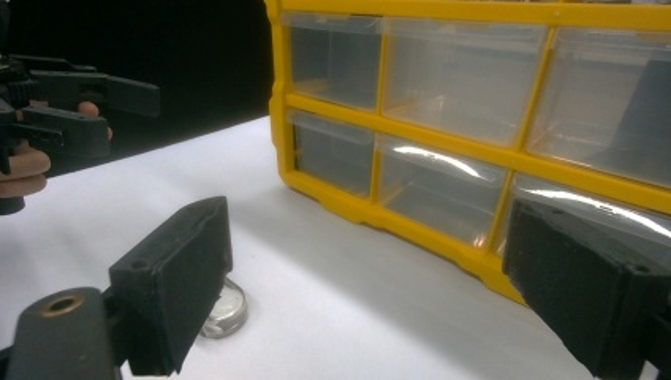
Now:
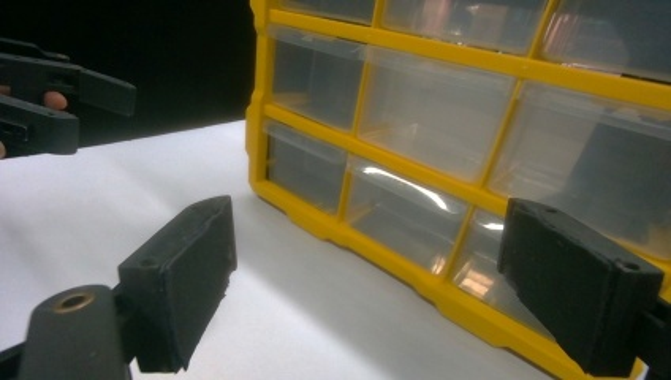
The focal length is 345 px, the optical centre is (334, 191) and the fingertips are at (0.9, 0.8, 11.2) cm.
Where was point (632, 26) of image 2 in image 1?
out of view
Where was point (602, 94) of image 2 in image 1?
[650, 28]
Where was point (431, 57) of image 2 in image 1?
[452, 18]
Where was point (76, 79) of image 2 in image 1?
[105, 88]
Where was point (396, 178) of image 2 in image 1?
[427, 152]
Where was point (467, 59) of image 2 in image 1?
[491, 14]
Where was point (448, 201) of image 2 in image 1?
[485, 170]
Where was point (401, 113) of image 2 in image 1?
[426, 85]
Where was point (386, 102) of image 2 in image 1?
[410, 75]
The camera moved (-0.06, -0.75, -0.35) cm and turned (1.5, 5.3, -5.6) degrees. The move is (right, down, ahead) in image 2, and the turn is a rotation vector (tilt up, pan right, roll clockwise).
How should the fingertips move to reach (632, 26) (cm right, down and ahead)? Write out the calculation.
Same point in image 1: out of view, so can't triangulate
Depth ~ 18.9 cm
Right of the camera ~ 16.5 cm
Down from the camera ~ -9.1 cm
Offset = (right, down, depth) - fingertips = (16.5, -9.1, 18.9) - (0.9, 0.8, 11.2) = (15.6, -9.9, 7.7) cm
Would the fingertips close on that exact spot? no
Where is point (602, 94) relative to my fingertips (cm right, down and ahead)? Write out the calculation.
Same point in image 1: (650, 28)
Lens distortion: small
With the camera's turn undone = (650, 28) rotated by (-1.5, -5.3, 5.6) degrees = (605, 78)
Parallax in y = 78 - 94 = -16 px
Pixels from centre = 78 - 191 = -113 px
Depth = (focal length * move down - pixels from centre * move ahead) / parallax = (345 * (-0.75) - (-113) * (-0.35)) / (-16) = (-258.75 - 39.55) / (-16) = -298.3 / (-16) = 18.6 cm
Right of the camera ~ 14.6 cm
Down from the camera ~ -5.3 cm
Offset = (right, down, depth) - fingertips = (14.6, -5.3, 18.6) - (0.9, 0.8, 11.2) = (13.7, -6.1, 7.4) cm
Would the fingertips close on that exact spot? no
